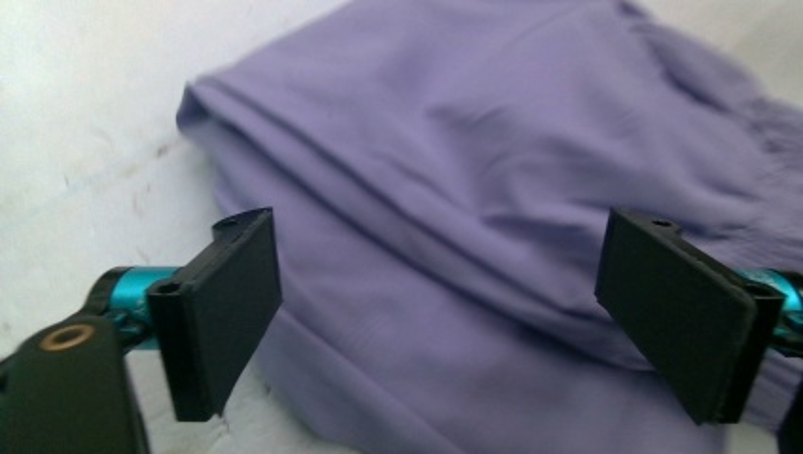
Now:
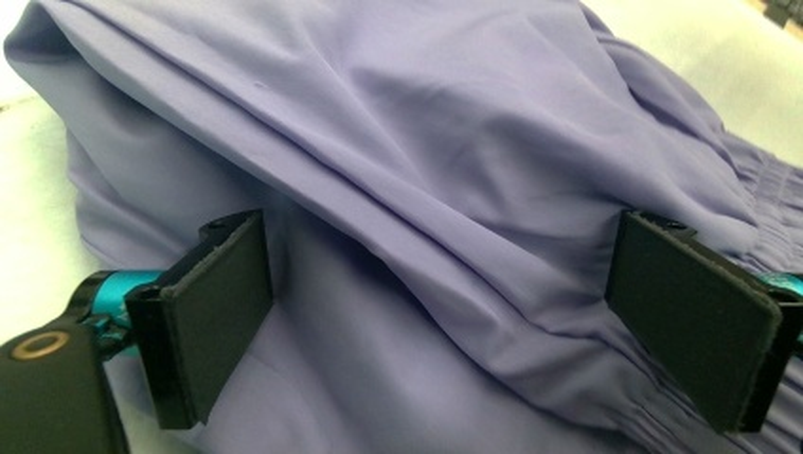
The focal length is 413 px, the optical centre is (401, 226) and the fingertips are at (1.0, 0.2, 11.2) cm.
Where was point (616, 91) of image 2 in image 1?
[646, 82]
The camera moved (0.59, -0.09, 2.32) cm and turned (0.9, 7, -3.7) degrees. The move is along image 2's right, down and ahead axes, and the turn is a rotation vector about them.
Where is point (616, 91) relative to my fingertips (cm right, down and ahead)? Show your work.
Same point in image 1: (646, 82)
Lens distortion: small, but the point shifts too little to triangulate reliably
Estimated depth ~ 14.5 cm
Right of the camera = (x - centre x) * depth / focal length = (616 - 401) * 14.5 / 413 = 7.5 cm
Down from the camera = (y - centre y) * depth / focal length = (91 - 226) * 14.5 / 413 = -4.7 cm
Offset = (right, down, depth) - fingertips = (7.5, -4.7, 14.5) - (1.0, 0.2, 11.2) = (6.5, -4.9, 3.3) cm
Between the fingers? no
